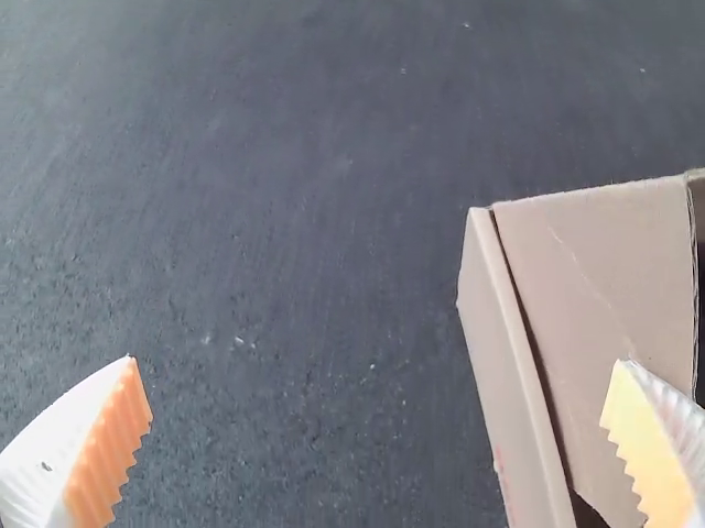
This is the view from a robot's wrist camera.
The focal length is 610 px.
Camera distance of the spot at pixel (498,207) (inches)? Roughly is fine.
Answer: 8 inches
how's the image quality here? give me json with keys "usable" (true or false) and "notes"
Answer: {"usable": true, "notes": "a bit soft and grainy, but well lit enough to make things out"}
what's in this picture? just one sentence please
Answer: a cardboard box sits at the right on a dark, speckled surface, with two ridged gripper fingers poking in at the bottom corners.
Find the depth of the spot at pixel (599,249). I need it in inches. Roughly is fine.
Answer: 7 inches
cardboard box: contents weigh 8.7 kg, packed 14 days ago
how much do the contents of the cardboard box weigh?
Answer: 8.7 kg
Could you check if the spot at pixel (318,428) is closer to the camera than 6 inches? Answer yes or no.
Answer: no
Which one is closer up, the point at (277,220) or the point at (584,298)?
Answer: the point at (584,298)
